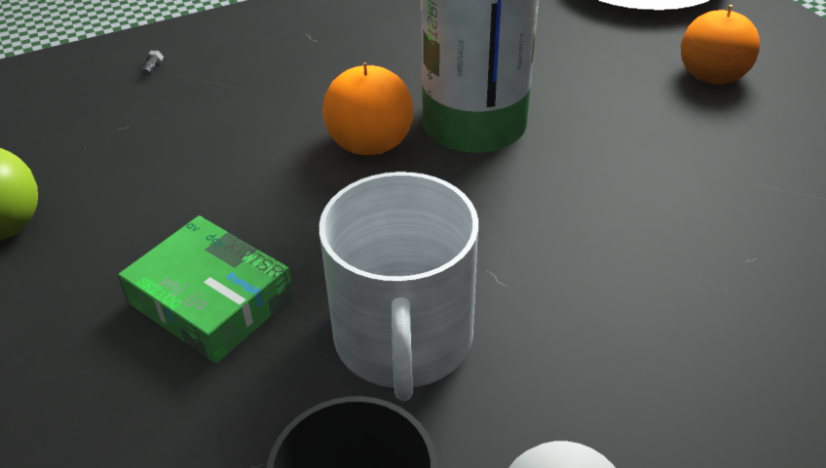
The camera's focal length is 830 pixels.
The spot at (781, 31) — depth? Give it in centimetres. Leave out the unit.
Answer:
79.6
The spot at (545, 96) — depth? Give it in centimetres. Leave out the unit.
Answer:
72.6
The mug at (399, 245) — depth? Give it in centimetres. Leave out the unit.
Answer:
54.3
The spot at (187, 334) — depth? Give it in centimetres. Leave out the unit.
Answer:
52.2
The bolt at (152, 61) — depth? Give it in centimetres. Leave out the unit.
Answer:
76.1
The box at (206, 287) — depth? Give it in centimetres. Leave out the unit.
Answer:
52.9
Estimate the true distance between the spot at (545, 96) and the bolt at (152, 61). Give it in centimetres. Leave out the unit.
Answer:
35.8
Find the depth of the spot at (388, 368). Give it in centimetres. Leave out the unit.
Answer:
49.3
